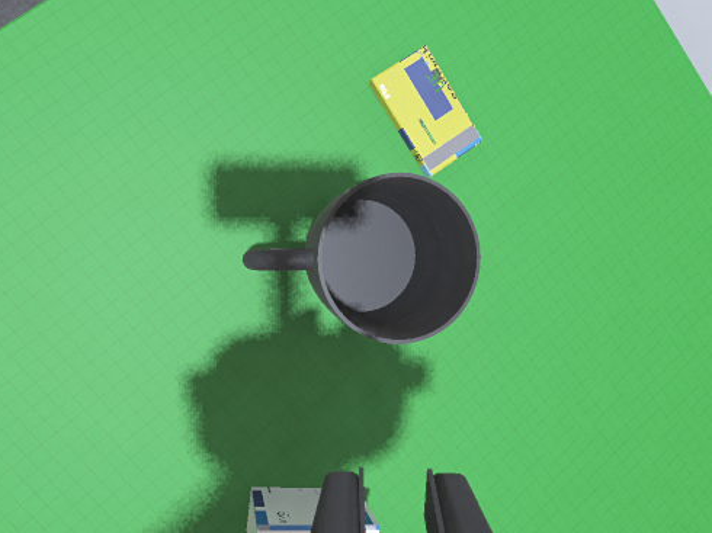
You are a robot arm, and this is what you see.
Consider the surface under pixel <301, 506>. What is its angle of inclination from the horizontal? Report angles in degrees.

90

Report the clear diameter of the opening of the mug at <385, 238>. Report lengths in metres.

0.074

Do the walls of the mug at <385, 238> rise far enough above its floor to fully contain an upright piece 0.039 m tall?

Yep

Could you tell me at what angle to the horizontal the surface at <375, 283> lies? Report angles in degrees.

0

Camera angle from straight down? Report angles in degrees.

15

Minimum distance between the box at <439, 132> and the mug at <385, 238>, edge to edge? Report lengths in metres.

0.026

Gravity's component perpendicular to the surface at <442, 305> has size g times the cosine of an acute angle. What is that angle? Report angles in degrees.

88

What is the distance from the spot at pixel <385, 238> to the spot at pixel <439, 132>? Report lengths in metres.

0.069

